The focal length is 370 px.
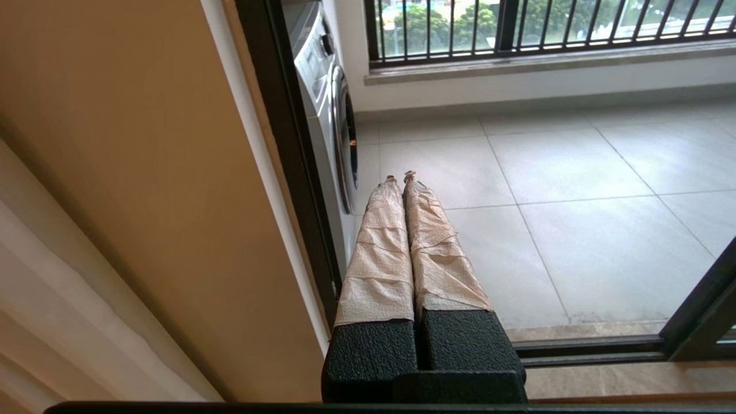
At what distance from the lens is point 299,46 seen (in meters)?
0.65

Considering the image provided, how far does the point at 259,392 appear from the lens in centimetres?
65.0
